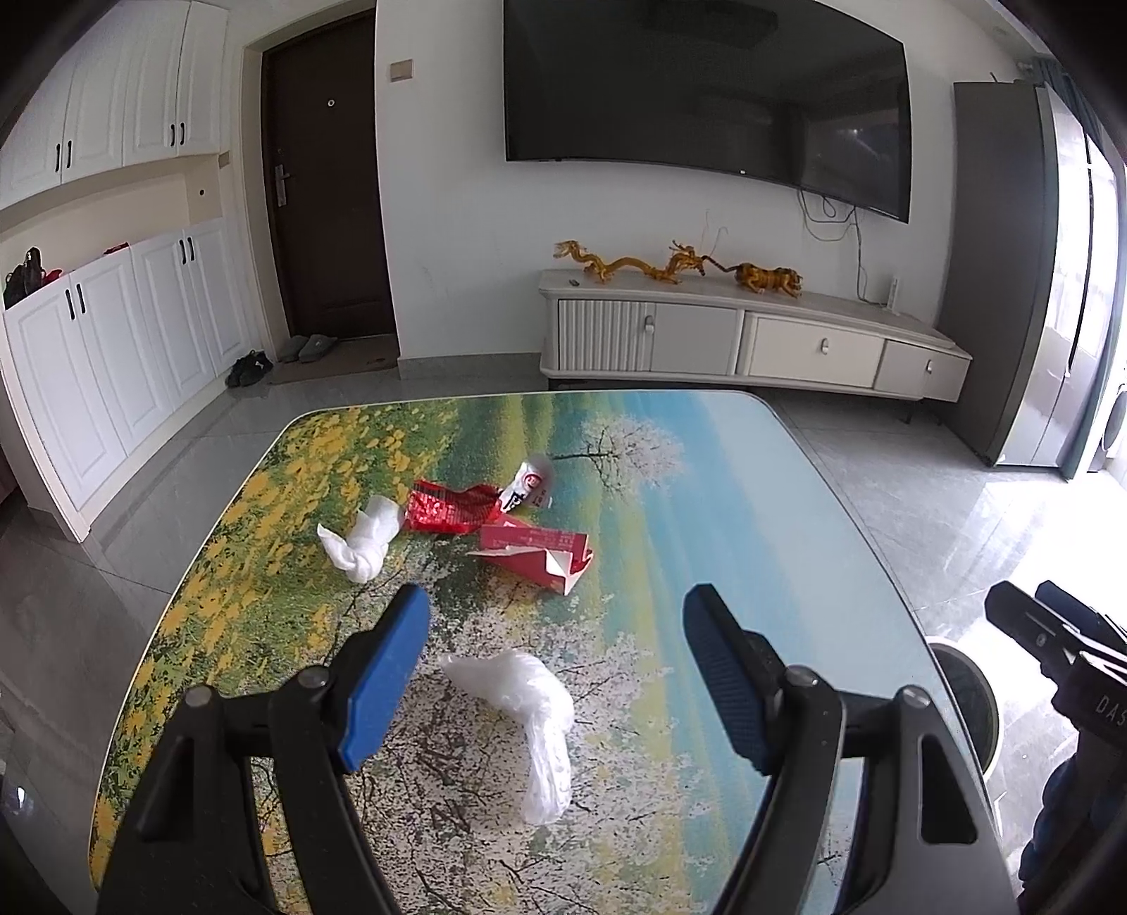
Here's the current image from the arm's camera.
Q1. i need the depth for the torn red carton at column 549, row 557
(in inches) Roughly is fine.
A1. Somewhere near 10 in.

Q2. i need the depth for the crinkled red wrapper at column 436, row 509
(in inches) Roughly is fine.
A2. Somewhere near 12 in.

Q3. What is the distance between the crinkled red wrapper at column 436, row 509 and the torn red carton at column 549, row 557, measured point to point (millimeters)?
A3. approx 110 mm

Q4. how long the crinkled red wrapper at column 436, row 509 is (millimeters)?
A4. Probably 70 mm.

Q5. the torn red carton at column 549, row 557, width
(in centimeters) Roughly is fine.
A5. Around 3 cm, I'd say.

